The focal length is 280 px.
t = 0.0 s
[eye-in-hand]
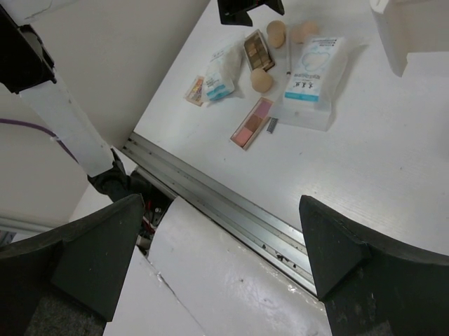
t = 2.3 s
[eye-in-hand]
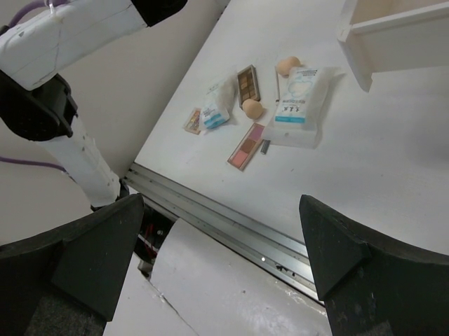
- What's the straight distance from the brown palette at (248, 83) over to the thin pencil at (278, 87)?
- 94 mm
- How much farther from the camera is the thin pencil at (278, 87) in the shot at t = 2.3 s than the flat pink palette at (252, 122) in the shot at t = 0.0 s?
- 80 mm
